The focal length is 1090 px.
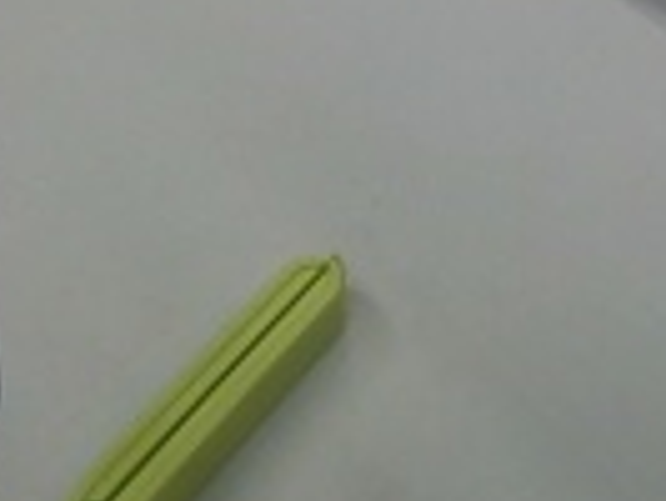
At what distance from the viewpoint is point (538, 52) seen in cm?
20.8

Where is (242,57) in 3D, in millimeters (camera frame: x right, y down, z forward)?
(-17, -38, 212)

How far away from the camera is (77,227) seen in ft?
0.64

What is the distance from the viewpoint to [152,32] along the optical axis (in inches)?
8.56

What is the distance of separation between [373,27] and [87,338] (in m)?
0.08

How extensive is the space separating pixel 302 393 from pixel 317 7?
8.4 cm

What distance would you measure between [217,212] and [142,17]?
0.05 m

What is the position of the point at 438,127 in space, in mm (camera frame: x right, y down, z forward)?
(20, -23, 200)

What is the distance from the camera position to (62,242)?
7.58 inches

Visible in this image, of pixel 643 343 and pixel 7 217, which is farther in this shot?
pixel 7 217

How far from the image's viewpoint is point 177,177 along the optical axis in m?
0.20

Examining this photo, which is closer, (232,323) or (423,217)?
(232,323)

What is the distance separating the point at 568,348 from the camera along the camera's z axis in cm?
17.4

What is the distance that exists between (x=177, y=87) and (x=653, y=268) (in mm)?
95

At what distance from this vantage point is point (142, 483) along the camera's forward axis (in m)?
0.16

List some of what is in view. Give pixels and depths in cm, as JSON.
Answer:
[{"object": "clip", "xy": [192, 448], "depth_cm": 15.9}]

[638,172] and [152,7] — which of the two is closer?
[638,172]

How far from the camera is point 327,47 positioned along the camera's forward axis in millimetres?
212
